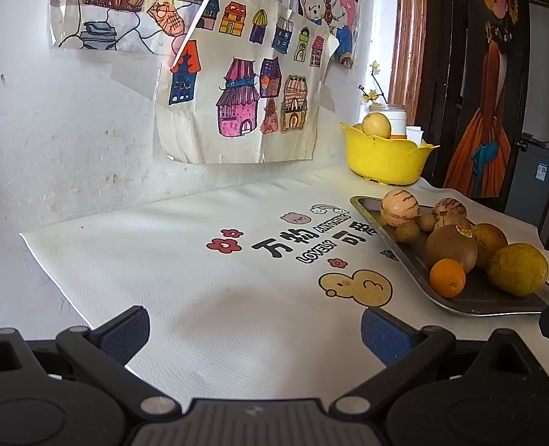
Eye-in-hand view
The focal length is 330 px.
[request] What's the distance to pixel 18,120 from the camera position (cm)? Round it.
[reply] Relative to the camera, pixel 18,120 sits at a depth of 22 cm.
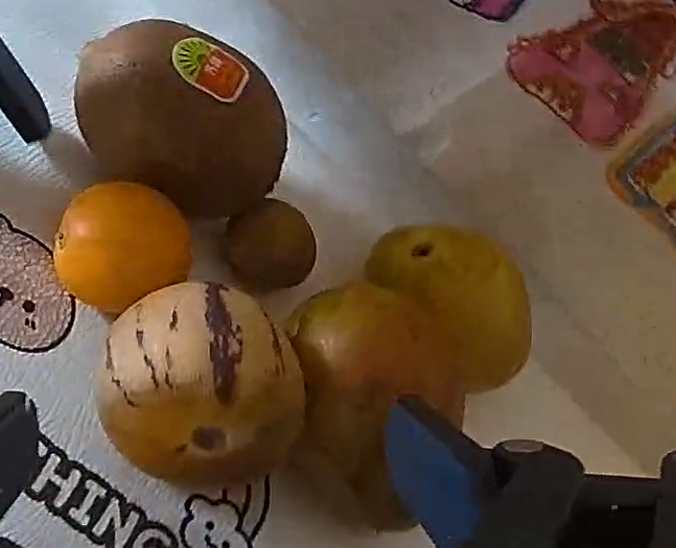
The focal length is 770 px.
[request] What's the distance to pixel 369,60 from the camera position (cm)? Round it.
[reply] Relative to the camera, pixel 369,60 sits at a depth of 25 cm.
